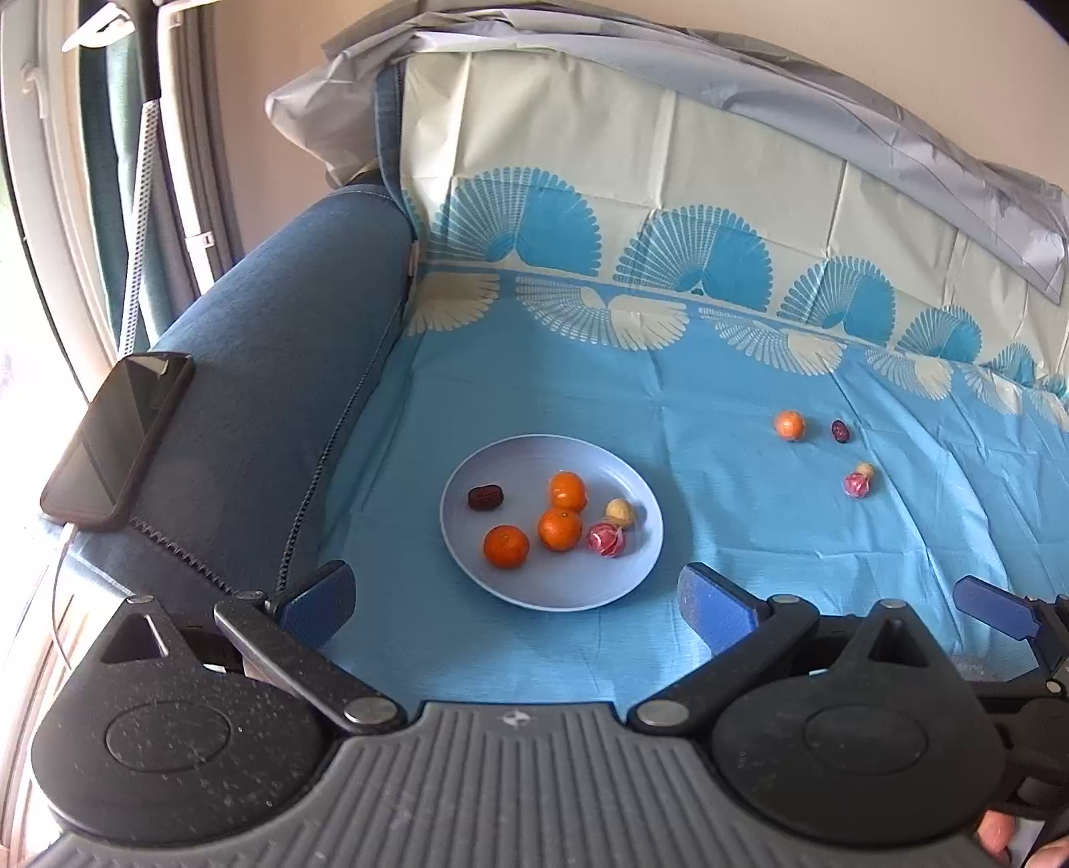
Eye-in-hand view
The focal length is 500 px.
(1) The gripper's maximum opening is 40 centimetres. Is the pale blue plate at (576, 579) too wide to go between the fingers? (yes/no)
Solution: No
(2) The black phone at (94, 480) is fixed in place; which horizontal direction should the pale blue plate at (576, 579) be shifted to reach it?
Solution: Left
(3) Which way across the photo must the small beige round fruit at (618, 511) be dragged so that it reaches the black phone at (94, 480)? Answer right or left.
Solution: Left
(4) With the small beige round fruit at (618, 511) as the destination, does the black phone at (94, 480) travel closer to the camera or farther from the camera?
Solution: Farther
